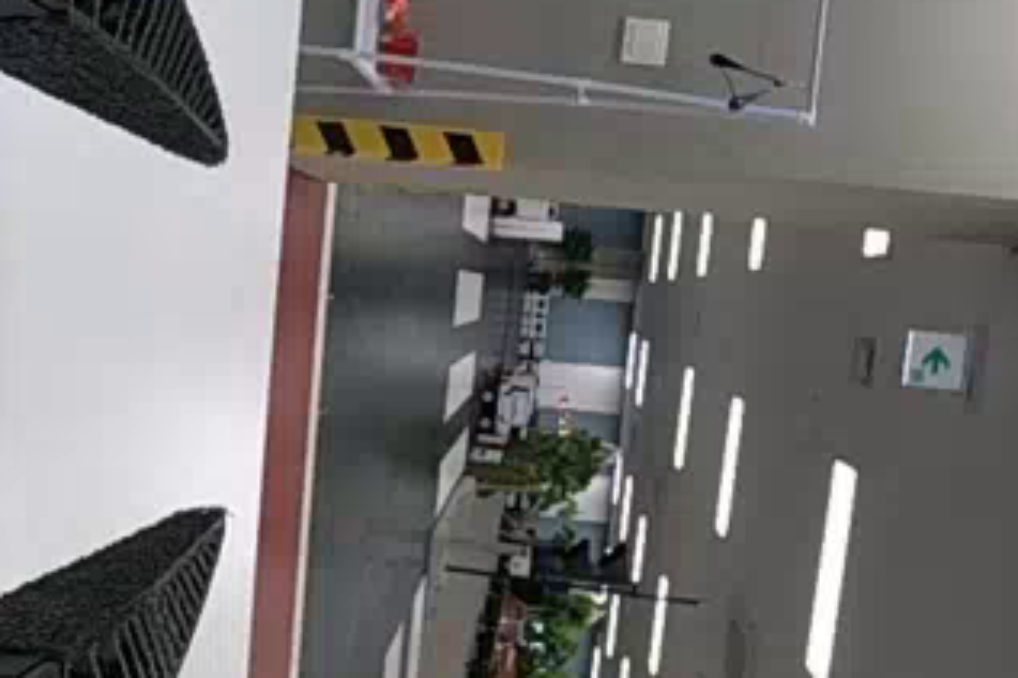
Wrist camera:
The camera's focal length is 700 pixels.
From the image, the width of the small white label near (939, 348) is estimated at 0.23 m.
Relative to the camera, the small white label near (939, 348) sits at a depth of 2.75 m.
